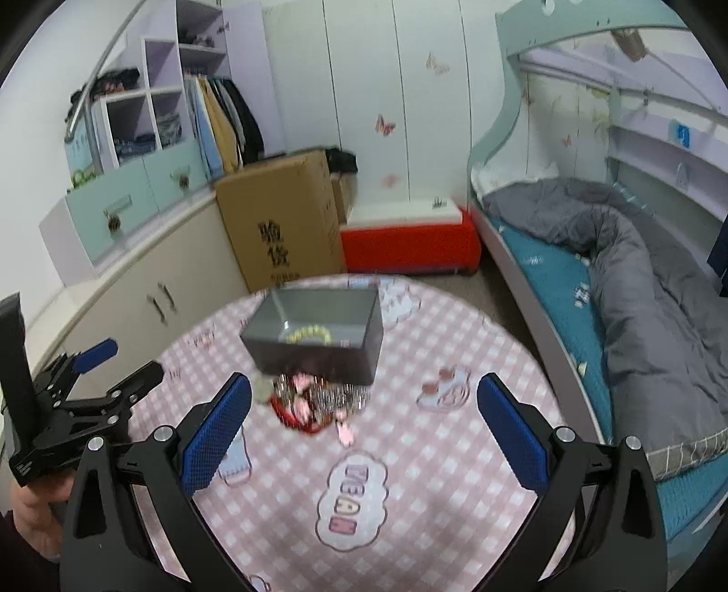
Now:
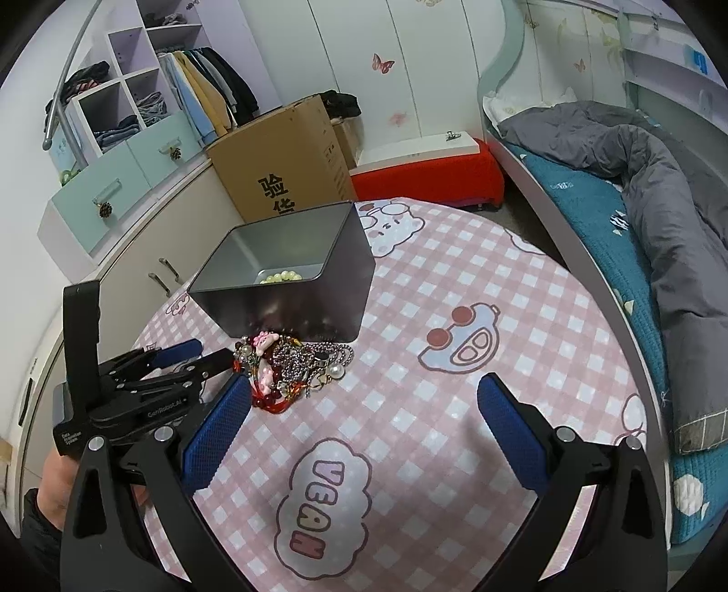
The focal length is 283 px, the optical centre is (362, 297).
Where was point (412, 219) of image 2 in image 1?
[411, 298]
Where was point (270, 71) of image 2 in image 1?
[281, 115]
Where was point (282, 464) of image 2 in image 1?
[320, 470]
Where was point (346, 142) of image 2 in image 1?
[341, 198]
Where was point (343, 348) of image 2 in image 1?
[362, 390]
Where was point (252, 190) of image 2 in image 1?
[251, 234]
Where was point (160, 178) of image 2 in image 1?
[168, 203]
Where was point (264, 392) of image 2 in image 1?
[303, 419]
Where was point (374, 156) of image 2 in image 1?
[364, 214]
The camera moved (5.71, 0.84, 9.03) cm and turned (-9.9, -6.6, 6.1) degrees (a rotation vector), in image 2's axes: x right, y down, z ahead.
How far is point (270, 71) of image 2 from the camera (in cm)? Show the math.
In image 1: (281, 115)
Lens distortion: too large to triangulate
Estimated depth ≈ 116.5 cm
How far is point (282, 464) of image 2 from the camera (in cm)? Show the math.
In image 1: (320, 470)
Lens distortion: too large to triangulate
Estimated depth ≈ 16.0 cm
